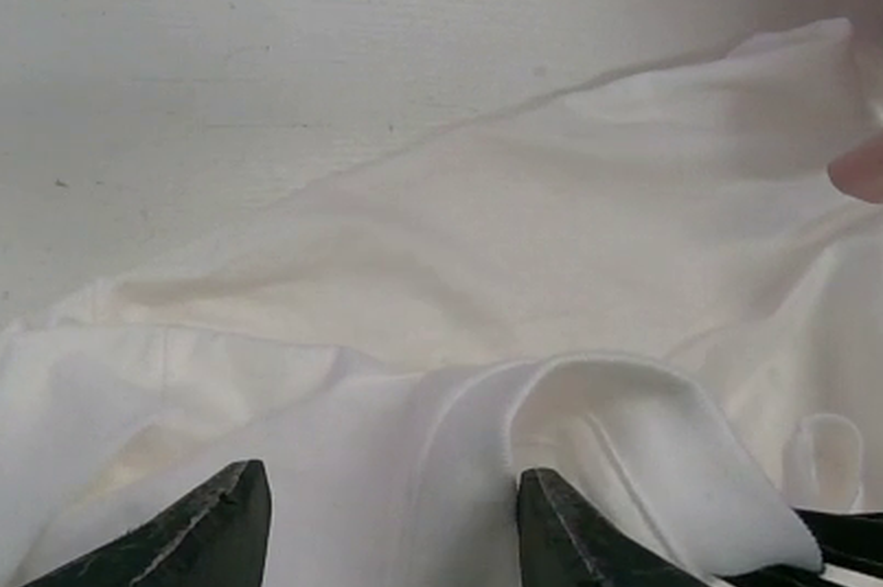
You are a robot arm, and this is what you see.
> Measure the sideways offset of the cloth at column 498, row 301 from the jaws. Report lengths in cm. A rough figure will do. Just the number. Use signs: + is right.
+3
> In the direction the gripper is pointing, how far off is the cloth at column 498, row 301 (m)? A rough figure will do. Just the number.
0.16
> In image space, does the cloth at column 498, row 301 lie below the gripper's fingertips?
no
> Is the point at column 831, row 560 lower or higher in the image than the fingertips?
lower
